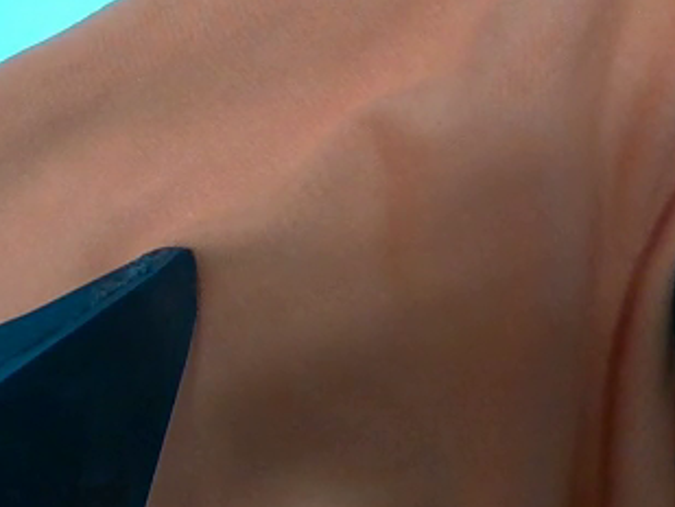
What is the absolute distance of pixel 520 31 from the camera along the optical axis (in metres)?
0.136

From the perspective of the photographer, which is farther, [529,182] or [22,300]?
[22,300]

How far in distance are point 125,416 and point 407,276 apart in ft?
0.154

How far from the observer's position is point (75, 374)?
114 mm

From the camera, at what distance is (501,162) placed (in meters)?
0.135

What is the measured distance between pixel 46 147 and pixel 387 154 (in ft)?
0.196

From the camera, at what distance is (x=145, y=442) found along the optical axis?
13.7 cm

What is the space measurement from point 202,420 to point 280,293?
26 millimetres

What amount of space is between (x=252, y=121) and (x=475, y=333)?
0.052m

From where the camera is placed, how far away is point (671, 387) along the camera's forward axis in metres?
0.140

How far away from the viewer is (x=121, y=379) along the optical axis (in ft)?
0.419

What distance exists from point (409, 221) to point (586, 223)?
2.9 cm

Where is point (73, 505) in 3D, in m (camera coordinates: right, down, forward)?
(-0.032, 0.031, 0.115)

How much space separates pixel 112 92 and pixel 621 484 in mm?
109

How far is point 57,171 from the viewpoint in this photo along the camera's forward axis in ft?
0.508

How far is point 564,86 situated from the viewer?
0.136m

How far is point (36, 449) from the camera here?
0.105 meters

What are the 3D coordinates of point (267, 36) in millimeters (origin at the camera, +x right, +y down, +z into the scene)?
(-12, -37, 146)

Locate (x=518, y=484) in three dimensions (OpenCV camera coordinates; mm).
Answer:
(30, 38, 144)

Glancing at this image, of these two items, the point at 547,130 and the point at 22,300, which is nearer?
the point at 547,130
